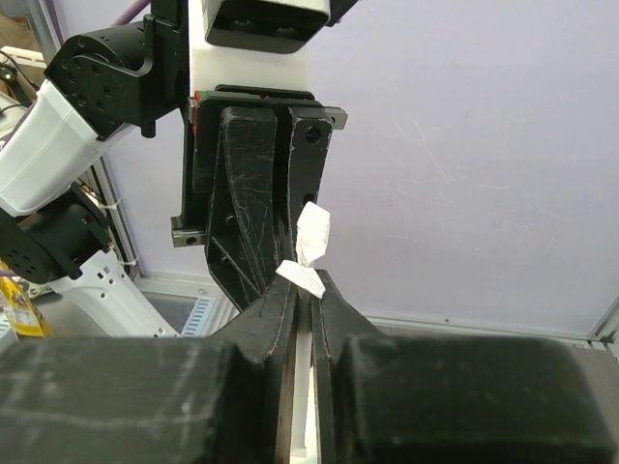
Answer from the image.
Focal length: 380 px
- the surface at (x=411, y=362) depth from viewpoint: 1.3 inches
- the surface at (x=540, y=295) depth from viewpoint: 29.6 inches
- the surface at (x=161, y=61) depth from viewpoint: 9.4 inches
